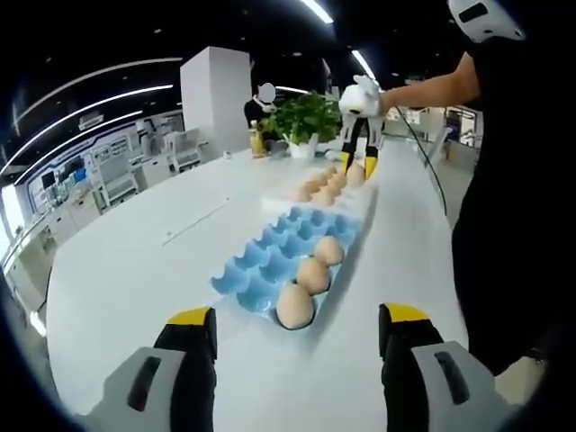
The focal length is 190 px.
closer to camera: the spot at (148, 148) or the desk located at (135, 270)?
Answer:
Pretty sure it's the desk located at (135, 270).
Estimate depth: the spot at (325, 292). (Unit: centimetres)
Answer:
It's about 21.3cm away.
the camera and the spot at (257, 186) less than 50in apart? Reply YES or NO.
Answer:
YES.
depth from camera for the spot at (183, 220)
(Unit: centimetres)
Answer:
The camera is 44.0cm from the spot at (183, 220).
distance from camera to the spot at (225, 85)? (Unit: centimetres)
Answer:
Approximately 256.3cm.
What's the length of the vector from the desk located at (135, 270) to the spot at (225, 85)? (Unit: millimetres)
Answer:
They're about 3448mm apart.
